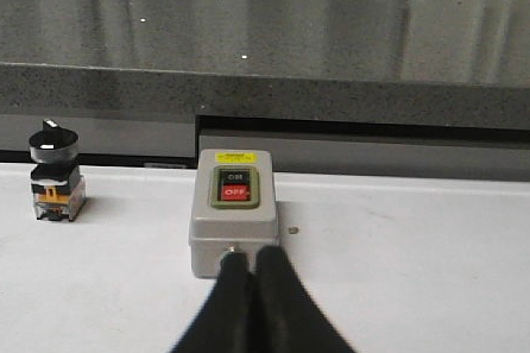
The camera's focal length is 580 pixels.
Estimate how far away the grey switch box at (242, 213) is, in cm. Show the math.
Real size ~ 5.6 cm
Opposite edges: (191, 213), (276, 213)
Size in the image = 276 - 191 = 85 px
Depth = focal length * real size / size in the image = 580 * 5.6 / 85 = 38.2 cm
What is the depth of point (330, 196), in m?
0.508
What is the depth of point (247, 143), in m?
0.539
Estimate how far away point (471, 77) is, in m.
0.511
